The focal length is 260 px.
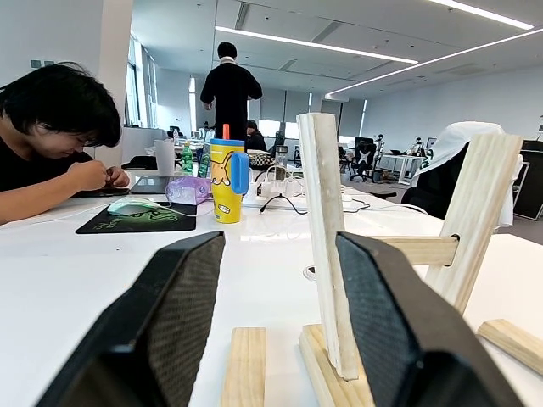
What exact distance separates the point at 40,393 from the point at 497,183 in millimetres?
420

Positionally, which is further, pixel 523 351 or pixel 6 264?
pixel 6 264

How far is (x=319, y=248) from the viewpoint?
20.2 cm

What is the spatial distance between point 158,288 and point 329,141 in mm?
149

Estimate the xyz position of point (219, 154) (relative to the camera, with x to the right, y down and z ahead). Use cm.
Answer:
(-13.9, -16.2, 61.8)

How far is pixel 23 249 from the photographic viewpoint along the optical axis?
45.0 cm

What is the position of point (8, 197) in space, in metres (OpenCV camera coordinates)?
(-0.606, -0.056, 0.574)

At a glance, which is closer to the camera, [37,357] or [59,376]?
[59,376]

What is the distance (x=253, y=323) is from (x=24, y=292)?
0.309 m

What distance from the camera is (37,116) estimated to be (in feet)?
2.124

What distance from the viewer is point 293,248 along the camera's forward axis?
537 millimetres

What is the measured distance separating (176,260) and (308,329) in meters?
0.235

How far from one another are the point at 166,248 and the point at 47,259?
1.639ft

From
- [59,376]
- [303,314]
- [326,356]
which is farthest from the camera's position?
[303,314]

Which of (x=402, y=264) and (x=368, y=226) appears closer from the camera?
(x=402, y=264)

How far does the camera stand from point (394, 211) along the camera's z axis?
89.2 cm

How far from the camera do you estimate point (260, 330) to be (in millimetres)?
272

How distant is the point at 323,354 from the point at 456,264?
5.69 inches

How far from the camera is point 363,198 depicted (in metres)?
1.046

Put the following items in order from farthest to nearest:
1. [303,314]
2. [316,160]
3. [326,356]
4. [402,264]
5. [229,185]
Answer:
[229,185]
[303,314]
[326,356]
[316,160]
[402,264]

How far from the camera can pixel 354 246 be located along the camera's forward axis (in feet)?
0.270

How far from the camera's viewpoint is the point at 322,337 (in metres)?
0.260

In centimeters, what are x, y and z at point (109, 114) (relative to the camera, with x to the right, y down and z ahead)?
(-49.0, -31.3, 75.5)
